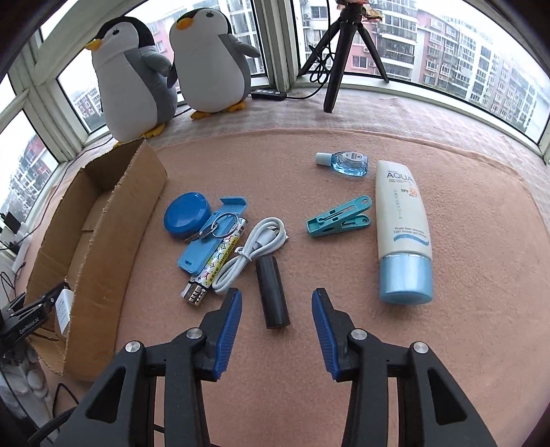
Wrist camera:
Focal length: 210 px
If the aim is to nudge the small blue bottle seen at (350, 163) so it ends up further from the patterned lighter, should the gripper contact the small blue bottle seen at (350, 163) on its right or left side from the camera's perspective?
left
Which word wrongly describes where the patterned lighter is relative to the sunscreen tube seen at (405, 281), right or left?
right
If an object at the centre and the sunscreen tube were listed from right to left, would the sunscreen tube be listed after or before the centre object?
before
